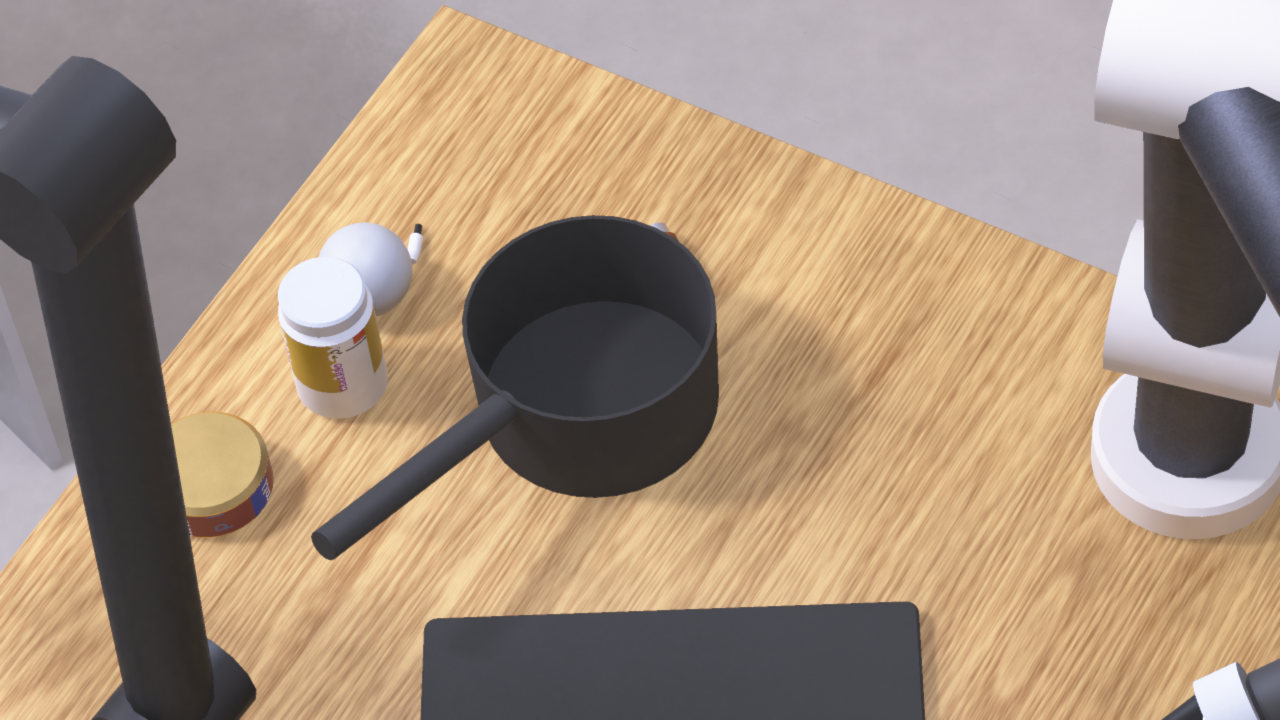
Which sits further from the lens, the spot at pixel [301, 172] or the plug seen at [415, 243]?
(A) the plug seen at [415, 243] (B) the spot at pixel [301, 172]
Answer: (B) the spot at pixel [301, 172]
Which sits further from the lens, the spot at pixel [1221, 128] or the can seen at [221, 472]?
(A) the can seen at [221, 472] (B) the spot at pixel [1221, 128]
Answer: (A) the can seen at [221, 472]
What's the distance to the pot seen at [573, 369] from the camera position?
(A) 136 centimeters (B) 241 centimeters
Answer: (B) 241 centimeters
Kindly provide the distance between the plug seen at [415, 243] and the spot at pixel [934, 357].
(A) 79 centimeters (B) 38 centimeters (C) 9 centimeters (D) 18 centimeters
Answer: (B) 38 centimeters
Where along the depth axis is the ball seen at [374, 261], counting from the camera?
(A) 151 centimeters (B) 241 centimeters
Answer: (B) 241 centimeters
Say the depth of the spot at pixel [40, 75].
(A) 87 centimeters (B) 371 centimeters (C) 765 centimeters (D) 180 centimeters
Answer: (B) 371 centimeters
